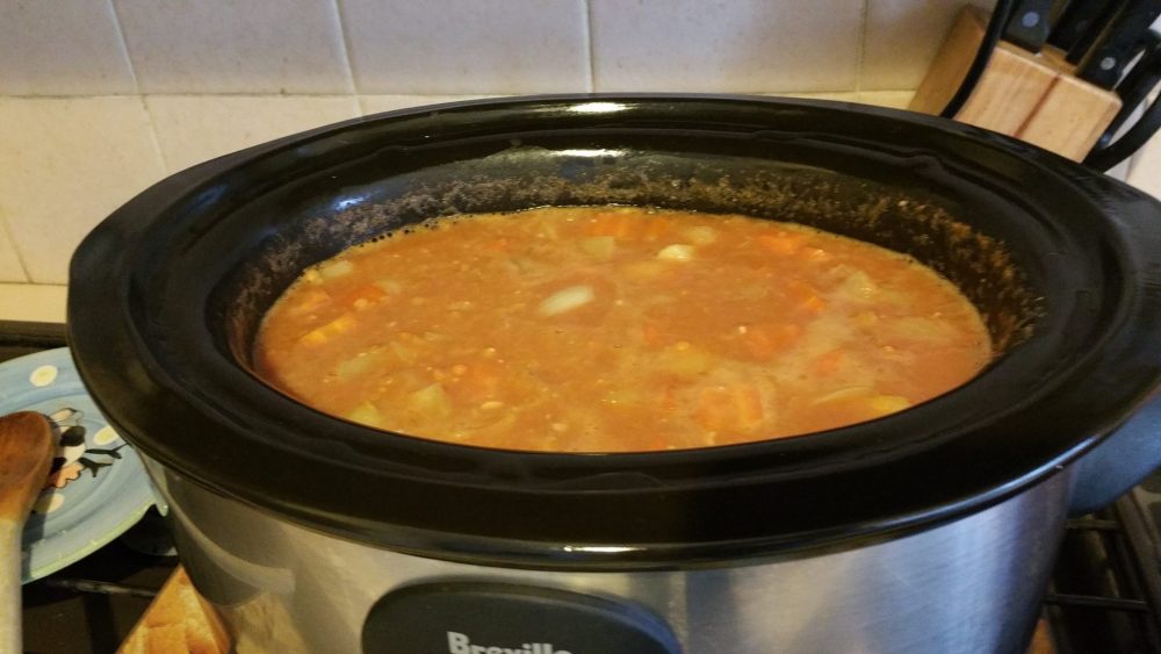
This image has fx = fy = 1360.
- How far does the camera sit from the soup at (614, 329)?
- ~49.1 centimetres
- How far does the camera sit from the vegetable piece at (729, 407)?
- ~43.9 centimetres
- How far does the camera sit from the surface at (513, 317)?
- ~50.2 centimetres
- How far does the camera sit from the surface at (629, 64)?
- ~60.9 centimetres
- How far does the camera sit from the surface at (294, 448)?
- ~34.8 centimetres
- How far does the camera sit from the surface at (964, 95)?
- ~53.9 centimetres
